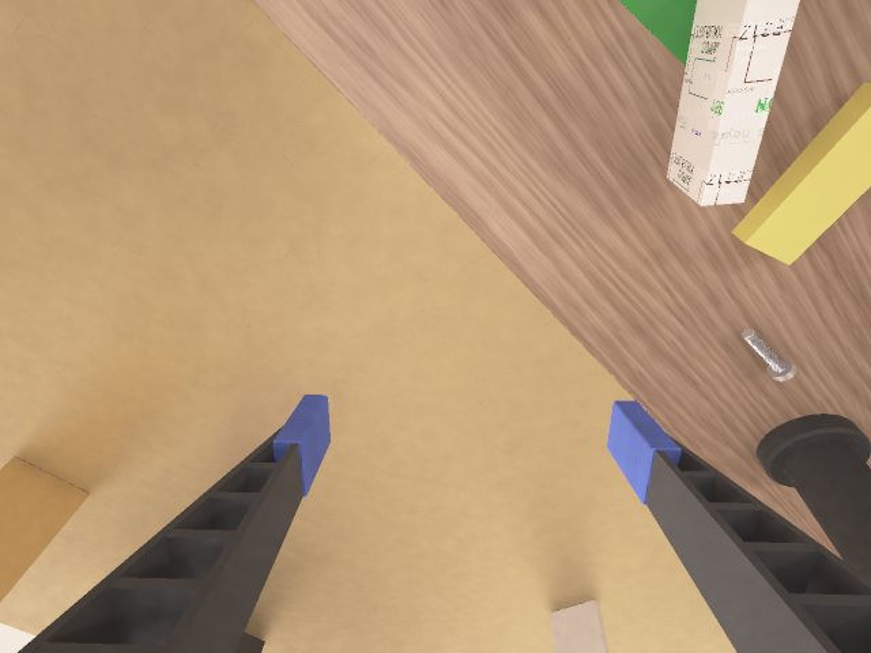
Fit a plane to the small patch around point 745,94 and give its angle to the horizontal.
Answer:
0 degrees
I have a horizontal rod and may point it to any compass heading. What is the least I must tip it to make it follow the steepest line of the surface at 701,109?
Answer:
90 degrees
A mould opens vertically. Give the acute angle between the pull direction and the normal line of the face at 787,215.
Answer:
0 degrees
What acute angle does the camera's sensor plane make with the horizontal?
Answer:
35 degrees
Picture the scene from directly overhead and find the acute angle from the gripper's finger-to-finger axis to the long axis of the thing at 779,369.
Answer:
41 degrees
